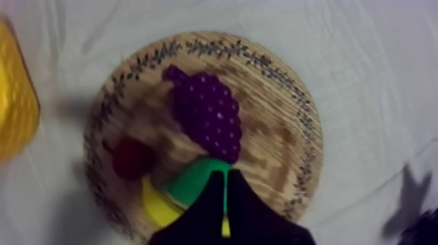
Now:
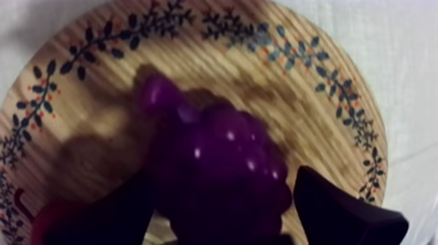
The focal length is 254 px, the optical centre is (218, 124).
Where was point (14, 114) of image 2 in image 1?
[103, 102]
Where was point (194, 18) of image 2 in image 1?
[182, 46]
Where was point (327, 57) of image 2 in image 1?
[247, 48]
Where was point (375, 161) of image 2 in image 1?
[299, 95]
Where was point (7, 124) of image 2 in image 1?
[98, 108]
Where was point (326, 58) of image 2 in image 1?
[246, 48]
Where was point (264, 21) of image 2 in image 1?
[212, 40]
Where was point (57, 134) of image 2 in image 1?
[127, 108]
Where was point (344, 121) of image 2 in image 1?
[268, 76]
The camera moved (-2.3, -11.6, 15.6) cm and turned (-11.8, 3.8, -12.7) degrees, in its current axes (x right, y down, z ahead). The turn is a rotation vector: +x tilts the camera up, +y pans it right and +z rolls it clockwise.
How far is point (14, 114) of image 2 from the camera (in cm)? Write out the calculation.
In image 1: (103, 102)
Lens distortion: too large to triangulate
Depth ≈ 12.0 cm
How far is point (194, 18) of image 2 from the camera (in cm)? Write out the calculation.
In image 1: (182, 46)
Lens distortion: too large to triangulate
Depth ≈ 13.0 cm
